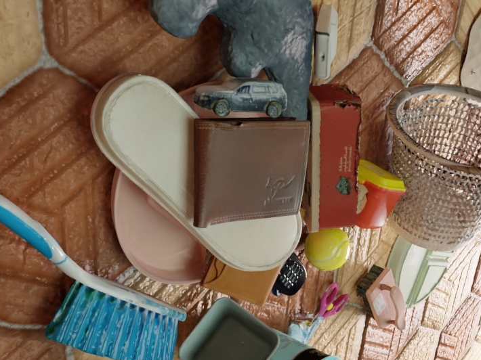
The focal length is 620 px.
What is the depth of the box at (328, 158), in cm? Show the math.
Edges: (334, 84), (329, 229)
Real span ≈ 17.8 cm
Span in the image = √((334 - 329)² + (229 - 84)²) = 145 px
Distance from the camera = focal length · real span / span in the image = 620 · 17.8 / 145 = 76.1 cm
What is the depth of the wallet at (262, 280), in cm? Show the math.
Edges: (298, 211), (248, 301)
Real span ≈ 12.1 cm
Span in the image = √((298 - 248)² + (301 - 211)²) = 103 px
Distance from the camera = focal length · real span / span in the image = 620 · 12.1 / 103 = 72.8 cm
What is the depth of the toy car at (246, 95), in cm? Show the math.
Edges: (193, 97), (287, 99)
Real span ≈ 8.8 cm
Span in the image = √((287 - 193)² + (99 - 97)²) = 94 px
Distance from the camera = focal length · real span / span in the image = 620 · 8.8 / 94 = 58.0 cm
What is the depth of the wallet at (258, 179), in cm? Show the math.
Edges: (193, 172), (306, 172)
Real span ≈ 10.9 cm
Span in the image = 306 - 193 = 113 px
Distance from the camera = focal length · real span / span in the image = 620 · 10.9 / 113 = 59.8 cm
